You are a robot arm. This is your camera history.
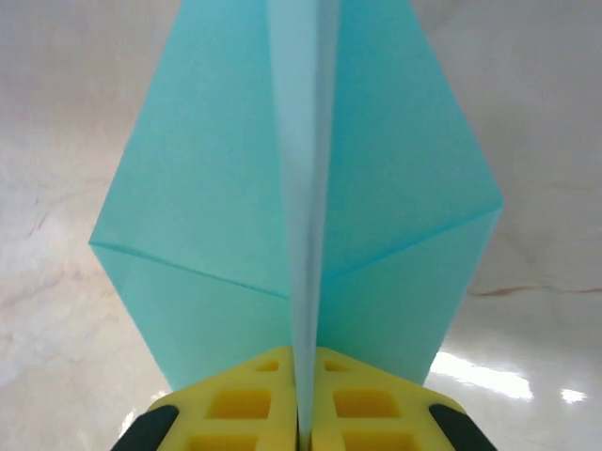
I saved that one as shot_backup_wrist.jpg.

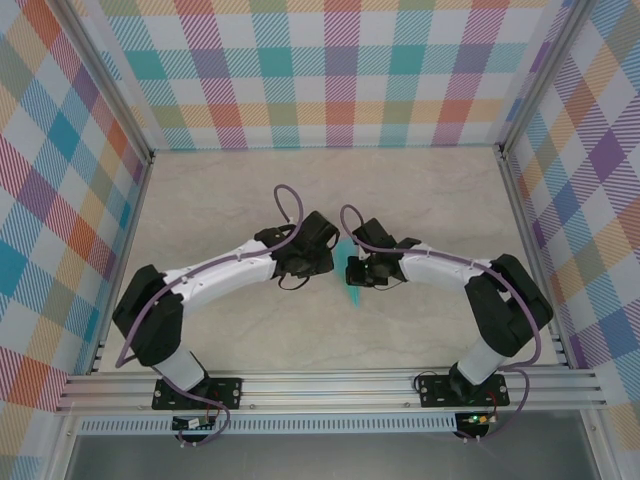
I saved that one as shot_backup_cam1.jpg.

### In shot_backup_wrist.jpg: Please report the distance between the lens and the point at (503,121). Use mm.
Approx. 95 millimetres.

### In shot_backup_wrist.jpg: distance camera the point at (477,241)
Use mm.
Approx. 96 millimetres.

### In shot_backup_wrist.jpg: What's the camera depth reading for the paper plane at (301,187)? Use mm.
Approx. 90 millimetres.

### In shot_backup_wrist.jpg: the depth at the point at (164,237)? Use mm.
Approx. 87 millimetres.

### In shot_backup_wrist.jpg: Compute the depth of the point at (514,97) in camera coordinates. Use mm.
Approx. 93 millimetres.

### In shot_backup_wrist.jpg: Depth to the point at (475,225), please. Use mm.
Approx. 95 millimetres.

